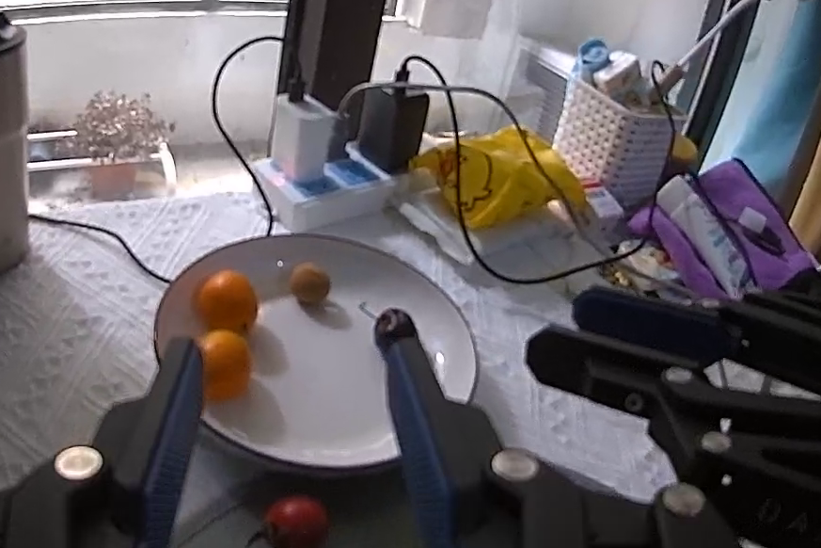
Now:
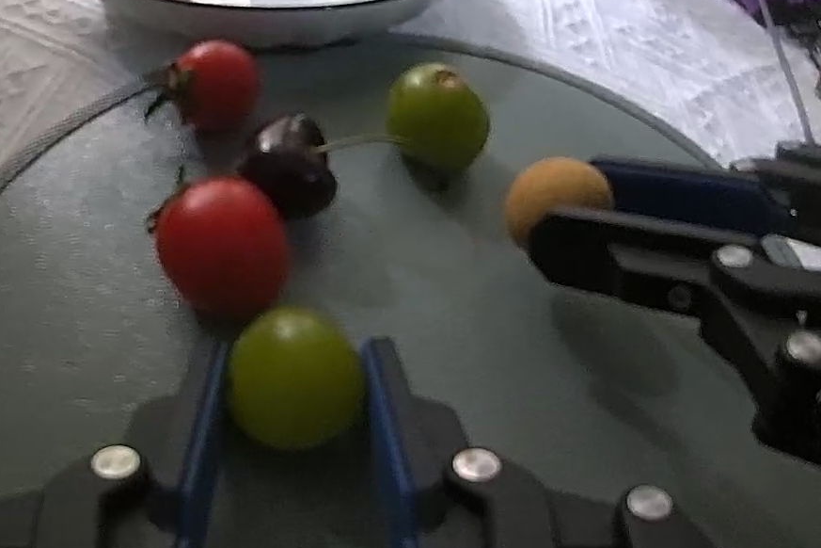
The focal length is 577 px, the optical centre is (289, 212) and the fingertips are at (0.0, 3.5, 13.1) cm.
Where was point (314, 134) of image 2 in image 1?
out of view
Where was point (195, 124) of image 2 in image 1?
out of view
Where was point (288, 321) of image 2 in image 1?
out of view
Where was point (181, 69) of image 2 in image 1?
[277, 526]
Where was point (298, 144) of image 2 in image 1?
out of view
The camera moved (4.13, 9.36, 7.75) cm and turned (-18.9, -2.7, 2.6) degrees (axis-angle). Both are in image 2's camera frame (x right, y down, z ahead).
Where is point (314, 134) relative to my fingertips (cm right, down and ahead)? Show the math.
Same point in image 1: out of view, so can't triangulate
Depth by eye ≈ 15.4 cm
Right of the camera = (x − centre x) × depth / focal length = (314 − 289) × 15.4 / 577 = 0.7 cm
Down from the camera = (y − centre y) × depth / focal length = (134 − 212) × 15.4 / 577 = -2.1 cm
From the fingertips = (right, down, depth) − fingertips = (0.7, -2.1, 15.4) − (0.0, 3.5, 13.1) = (0.7, -5.6, 2.3) cm
Between the fingers? no
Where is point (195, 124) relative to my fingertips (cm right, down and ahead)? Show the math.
Same point in image 1: out of view, so can't triangulate
Depth by eye ≈ 17.0 cm
Right of the camera = (x − centre x) × depth / focal length = (195 − 289) × 17.0 / 577 = -2.8 cm
Down from the camera = (y − centre y) × depth / focal length = (124 − 212) × 17.0 / 577 = -2.6 cm
From the fingertips = (right, down, depth) − fingertips = (-2.8, -2.6, 17.0) − (0.0, 3.5, 13.1) = (-2.8, -6.1, 3.9) cm
Between the fingers? no
